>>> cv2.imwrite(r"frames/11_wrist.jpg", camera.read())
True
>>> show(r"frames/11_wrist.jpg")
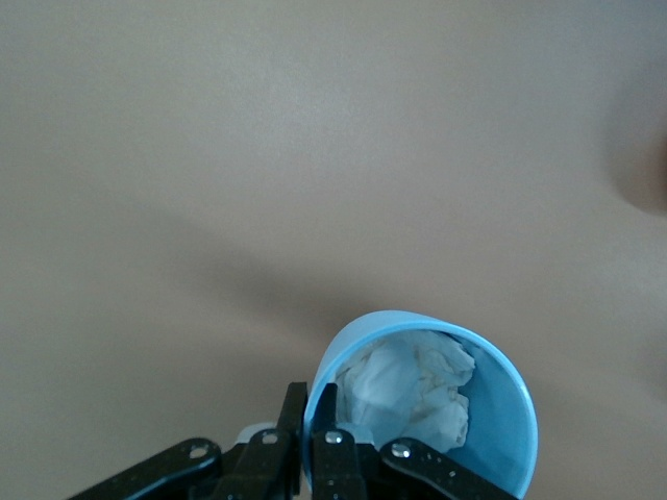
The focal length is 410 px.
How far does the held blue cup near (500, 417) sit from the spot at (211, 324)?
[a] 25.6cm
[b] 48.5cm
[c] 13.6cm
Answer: [a]
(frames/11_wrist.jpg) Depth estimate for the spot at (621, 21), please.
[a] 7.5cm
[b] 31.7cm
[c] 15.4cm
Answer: [b]
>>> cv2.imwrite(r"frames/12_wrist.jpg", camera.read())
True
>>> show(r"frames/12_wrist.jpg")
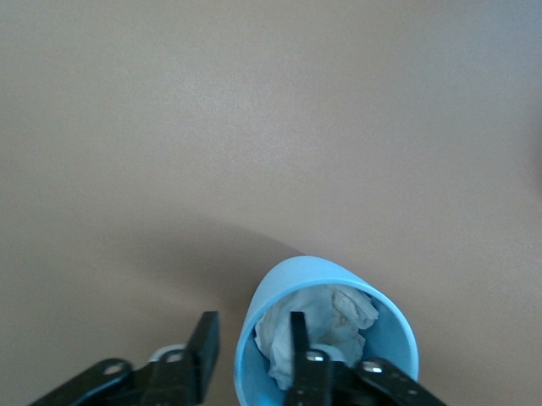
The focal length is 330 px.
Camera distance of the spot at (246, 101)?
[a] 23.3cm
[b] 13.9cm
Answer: [a]
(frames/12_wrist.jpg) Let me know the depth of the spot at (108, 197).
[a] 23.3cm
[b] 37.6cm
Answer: [a]
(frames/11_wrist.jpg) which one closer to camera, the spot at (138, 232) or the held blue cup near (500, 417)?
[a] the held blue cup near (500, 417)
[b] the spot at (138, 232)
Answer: [a]
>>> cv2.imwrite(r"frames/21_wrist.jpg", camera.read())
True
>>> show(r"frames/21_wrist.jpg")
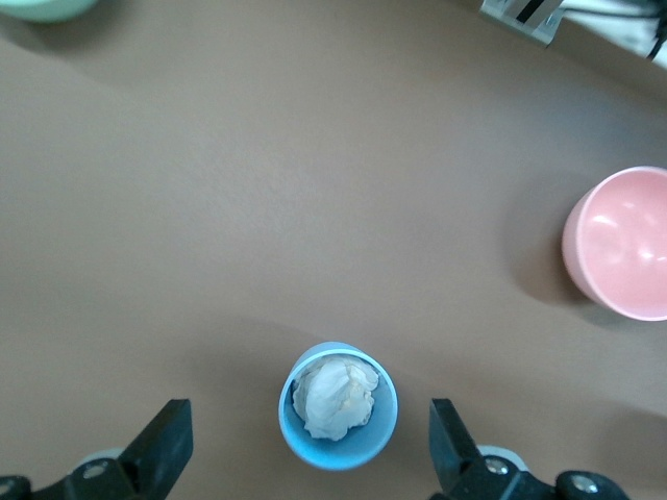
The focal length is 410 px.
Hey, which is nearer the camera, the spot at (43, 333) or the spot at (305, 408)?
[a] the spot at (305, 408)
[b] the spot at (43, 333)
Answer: [a]
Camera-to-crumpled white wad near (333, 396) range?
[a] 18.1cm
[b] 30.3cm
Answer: [b]
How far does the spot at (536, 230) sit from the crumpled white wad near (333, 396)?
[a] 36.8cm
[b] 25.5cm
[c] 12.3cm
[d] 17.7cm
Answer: [b]
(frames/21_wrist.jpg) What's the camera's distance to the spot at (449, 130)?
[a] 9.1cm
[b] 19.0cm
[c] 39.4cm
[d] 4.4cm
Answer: [c]
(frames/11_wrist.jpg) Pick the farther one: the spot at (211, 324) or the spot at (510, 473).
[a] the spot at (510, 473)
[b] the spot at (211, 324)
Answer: [b]
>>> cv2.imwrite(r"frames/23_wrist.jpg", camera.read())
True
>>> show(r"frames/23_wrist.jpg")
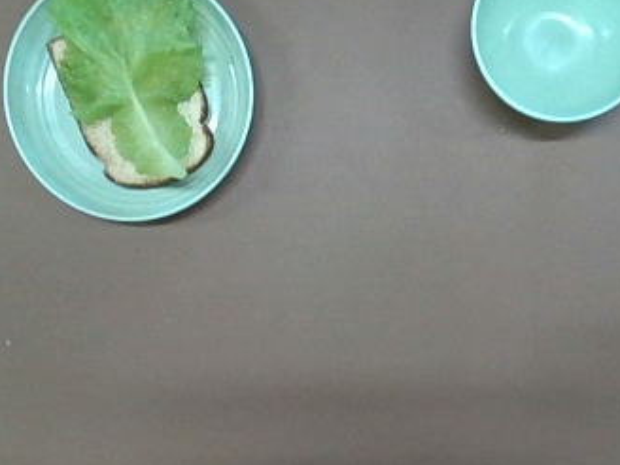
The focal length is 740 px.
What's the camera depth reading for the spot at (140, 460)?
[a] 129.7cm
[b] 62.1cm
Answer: [b]
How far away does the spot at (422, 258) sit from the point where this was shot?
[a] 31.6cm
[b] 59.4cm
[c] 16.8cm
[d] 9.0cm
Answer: [b]
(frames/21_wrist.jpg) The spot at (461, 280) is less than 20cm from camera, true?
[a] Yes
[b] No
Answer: [b]
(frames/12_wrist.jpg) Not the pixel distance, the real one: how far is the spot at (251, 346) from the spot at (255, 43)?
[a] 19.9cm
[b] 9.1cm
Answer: [a]
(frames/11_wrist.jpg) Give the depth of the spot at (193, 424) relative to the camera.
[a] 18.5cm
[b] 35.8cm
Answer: [b]
